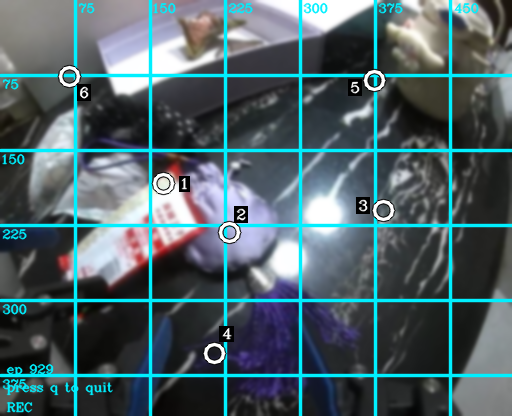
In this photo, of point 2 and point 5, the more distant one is point 5.
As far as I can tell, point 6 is 290 mm from the camera.
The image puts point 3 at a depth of 189 mm.
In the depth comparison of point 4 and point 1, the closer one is point 4.
